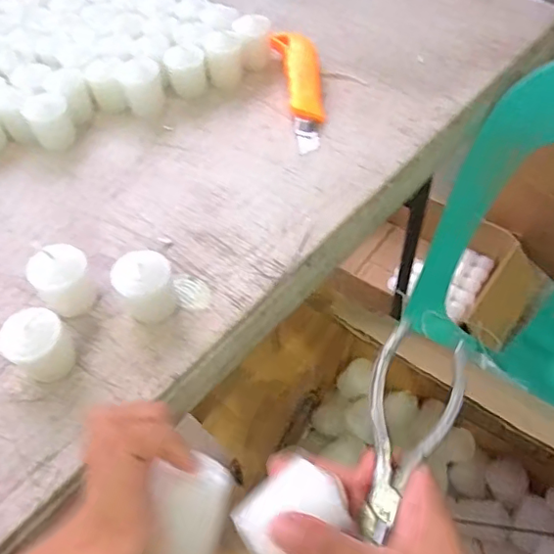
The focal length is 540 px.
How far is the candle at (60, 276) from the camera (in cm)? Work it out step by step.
Edge pixels: (63, 243), (63, 317)
True size across the view ≈ 5.2 cm
Apparent size = 317 − 243 = 74 px
Distance from the camera = focal length × true size / apparent size = 540 × 5.2 / 74 = 37.9 cm
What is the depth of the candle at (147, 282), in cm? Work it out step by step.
Edge pixels: (144, 249), (144, 323)
True size across the view ≈ 5.1 cm
Apparent size = 323 − 249 = 74 px
Distance from the camera = focal length × true size / apparent size = 540 × 5.1 / 74 = 37.2 cm
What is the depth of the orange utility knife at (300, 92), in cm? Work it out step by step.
Edge pixels: (286, 32), (317, 149)
True size across the view ≈ 11.8 cm
Apparent size = √((317 − 286)² + (149 − 32)²) = 121 px
Distance from the camera = focal length × true size / apparent size = 540 × 11.8 / 121 = 52.7 cm
